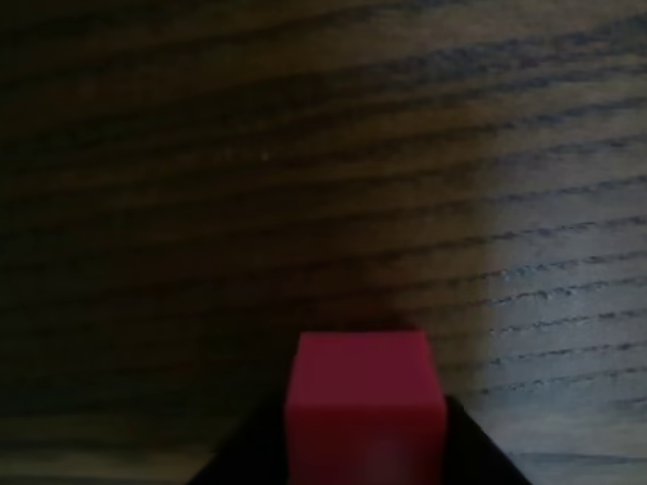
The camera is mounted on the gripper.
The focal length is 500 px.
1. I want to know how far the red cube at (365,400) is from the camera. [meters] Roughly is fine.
0.08 meters
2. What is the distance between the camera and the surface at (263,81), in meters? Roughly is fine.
0.09 meters
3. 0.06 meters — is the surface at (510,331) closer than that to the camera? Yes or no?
No
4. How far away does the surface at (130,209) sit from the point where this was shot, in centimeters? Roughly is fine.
10 centimeters
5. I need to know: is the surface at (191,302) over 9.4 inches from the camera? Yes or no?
No
